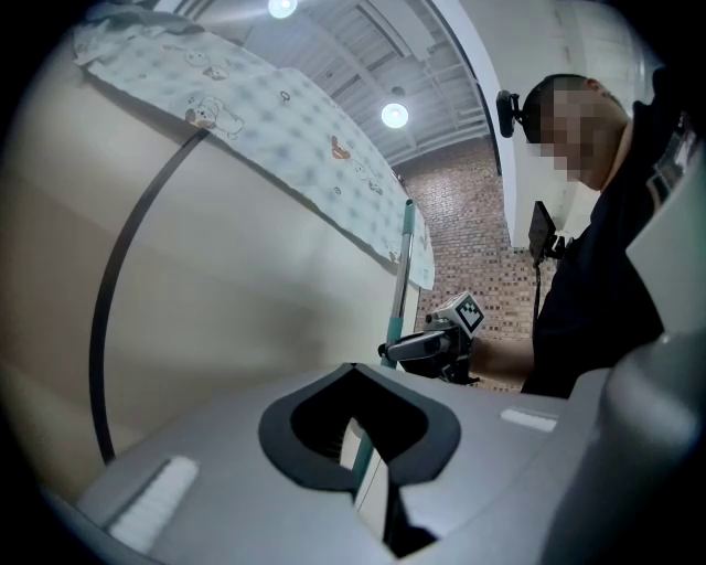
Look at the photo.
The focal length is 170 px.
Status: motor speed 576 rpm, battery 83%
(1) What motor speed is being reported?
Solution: 576 rpm
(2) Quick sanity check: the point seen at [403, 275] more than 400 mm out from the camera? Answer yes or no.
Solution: no
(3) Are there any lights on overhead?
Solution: Yes, there are round lights glowing on the ceiling.
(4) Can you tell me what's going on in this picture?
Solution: A fisheye view past a gripper shows a person in dark clothing using a hand-held device on a teal and silver pole, beside a pale surface partly covered by a cartoon-print cloth.
